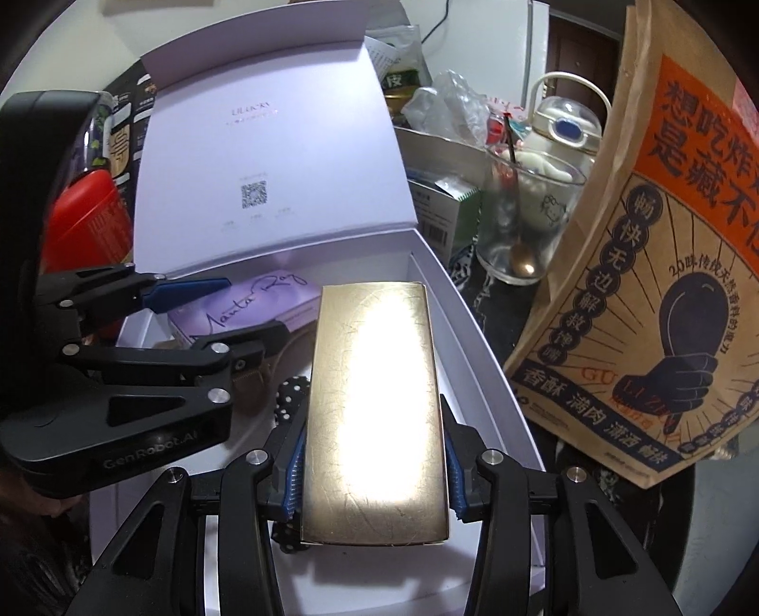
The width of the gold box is 1.7 inches.
